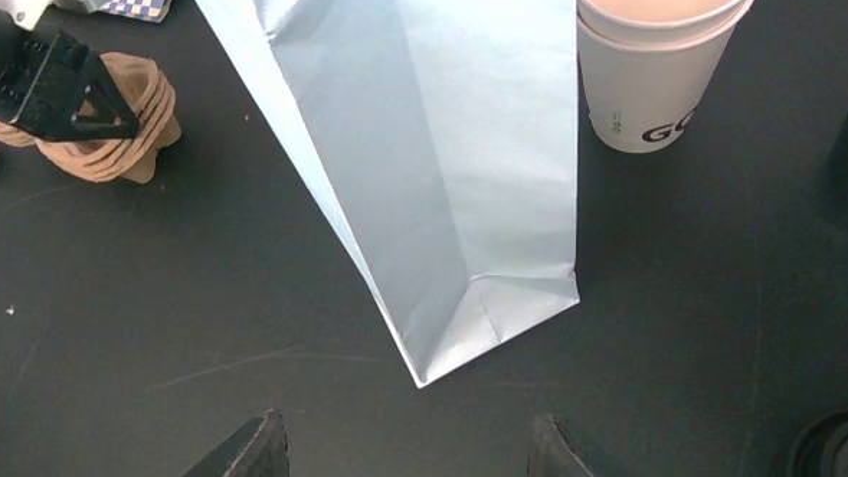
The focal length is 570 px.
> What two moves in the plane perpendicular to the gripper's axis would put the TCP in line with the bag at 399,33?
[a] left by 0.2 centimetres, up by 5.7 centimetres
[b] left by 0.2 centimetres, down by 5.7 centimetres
a
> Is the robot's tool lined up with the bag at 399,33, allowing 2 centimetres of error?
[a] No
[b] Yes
a
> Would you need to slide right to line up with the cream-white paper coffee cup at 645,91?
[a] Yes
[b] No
a
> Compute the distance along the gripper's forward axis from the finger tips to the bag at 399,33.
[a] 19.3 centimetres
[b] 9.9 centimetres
b
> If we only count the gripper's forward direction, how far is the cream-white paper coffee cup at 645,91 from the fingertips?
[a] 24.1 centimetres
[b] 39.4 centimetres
a
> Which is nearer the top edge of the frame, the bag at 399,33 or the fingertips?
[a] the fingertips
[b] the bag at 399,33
b
